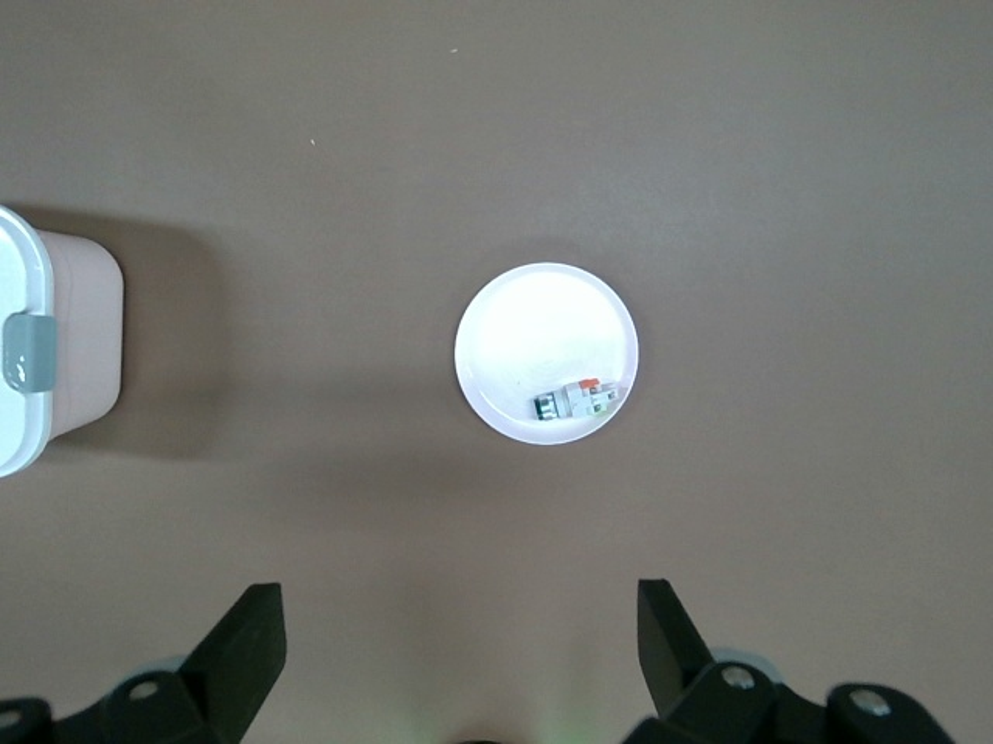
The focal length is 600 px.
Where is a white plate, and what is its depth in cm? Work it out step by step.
Location: (546, 326)
Opposite edges: (455, 354), (636, 354)
Span in pixels = 636 − 455 = 181 px
Physical span ≈ 18.4 cm
Depth = focal length × physical span / span in pixels = 600 × 18.4 / 181 = 61.0 cm
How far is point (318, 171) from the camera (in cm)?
61.0
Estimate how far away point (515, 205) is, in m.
0.605
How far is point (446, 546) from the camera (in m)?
0.659
